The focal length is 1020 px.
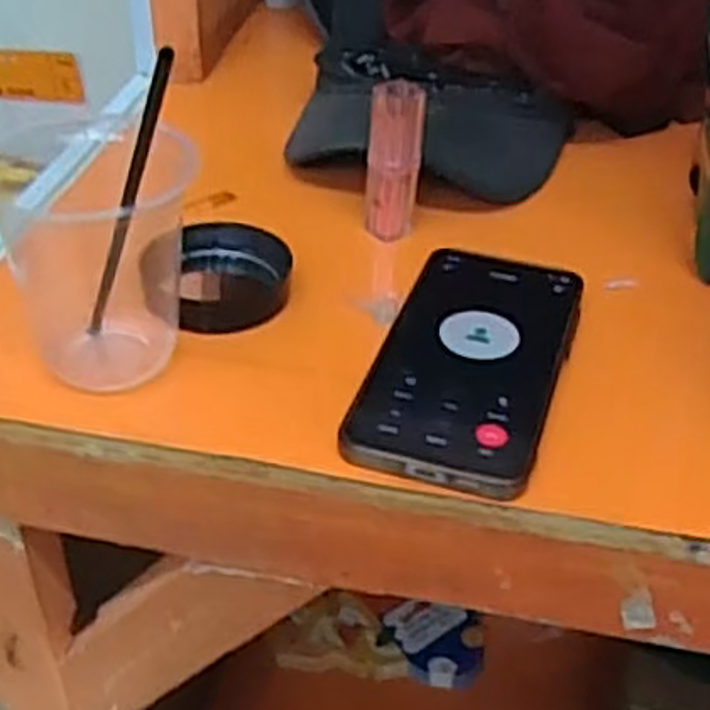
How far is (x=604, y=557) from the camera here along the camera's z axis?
0.408m

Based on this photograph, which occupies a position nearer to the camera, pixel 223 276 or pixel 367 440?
pixel 367 440

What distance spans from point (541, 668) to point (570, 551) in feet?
2.250

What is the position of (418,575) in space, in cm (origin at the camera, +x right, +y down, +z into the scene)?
(2.7, 9.5, 43.6)

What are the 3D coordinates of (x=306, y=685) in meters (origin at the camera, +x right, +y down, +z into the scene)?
(-0.053, 0.363, 1.107)

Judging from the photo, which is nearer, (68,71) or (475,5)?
(475,5)

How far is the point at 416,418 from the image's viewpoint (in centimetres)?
42.7

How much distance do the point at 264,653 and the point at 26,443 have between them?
73.1cm

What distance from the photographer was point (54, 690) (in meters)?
0.557

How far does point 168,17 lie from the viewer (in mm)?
669

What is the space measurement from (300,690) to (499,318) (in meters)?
0.747

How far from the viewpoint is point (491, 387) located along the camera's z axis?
17.36 inches

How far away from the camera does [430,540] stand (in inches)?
16.52

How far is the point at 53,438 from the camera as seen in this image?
1.433ft

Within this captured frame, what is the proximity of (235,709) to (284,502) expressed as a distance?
0.763 m

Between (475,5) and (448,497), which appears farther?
(475,5)

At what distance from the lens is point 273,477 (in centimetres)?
41.6

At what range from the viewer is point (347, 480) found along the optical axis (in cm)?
41.1

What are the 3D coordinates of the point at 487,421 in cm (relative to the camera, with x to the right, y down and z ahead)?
(5.5, 2.8, 42.5)

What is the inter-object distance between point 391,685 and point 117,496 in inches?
28.62

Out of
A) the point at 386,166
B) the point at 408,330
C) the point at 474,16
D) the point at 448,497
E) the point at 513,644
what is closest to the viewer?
the point at 448,497

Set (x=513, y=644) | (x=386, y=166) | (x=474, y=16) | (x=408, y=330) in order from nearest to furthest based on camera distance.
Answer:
(x=408, y=330) → (x=386, y=166) → (x=474, y=16) → (x=513, y=644)

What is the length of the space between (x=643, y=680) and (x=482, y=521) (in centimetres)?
66.3
